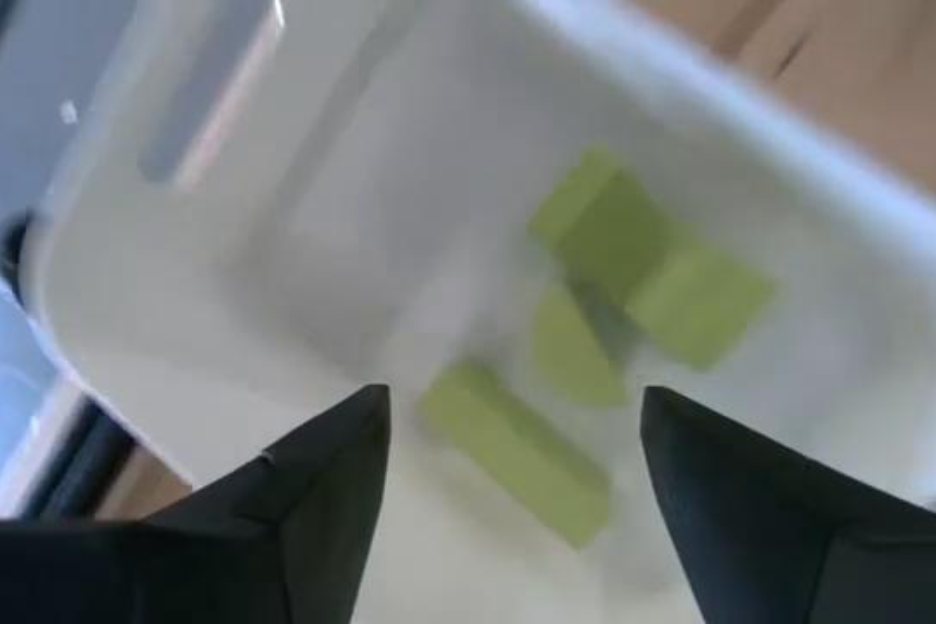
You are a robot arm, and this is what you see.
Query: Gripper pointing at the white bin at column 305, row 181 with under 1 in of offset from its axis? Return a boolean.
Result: False
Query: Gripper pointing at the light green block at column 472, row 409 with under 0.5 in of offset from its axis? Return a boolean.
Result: False
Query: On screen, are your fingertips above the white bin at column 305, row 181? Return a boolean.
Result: False
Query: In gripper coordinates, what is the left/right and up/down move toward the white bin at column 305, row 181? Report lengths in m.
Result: Left 0.067 m, then up 0.034 m
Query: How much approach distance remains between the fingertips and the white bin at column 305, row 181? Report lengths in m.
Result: About 0.098 m
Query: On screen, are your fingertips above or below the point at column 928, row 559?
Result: Above
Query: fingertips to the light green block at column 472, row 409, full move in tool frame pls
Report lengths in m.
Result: Left 0.011 m, then down 0.024 m, then forward 0.045 m
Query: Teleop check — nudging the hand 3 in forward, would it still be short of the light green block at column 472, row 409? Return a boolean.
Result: False
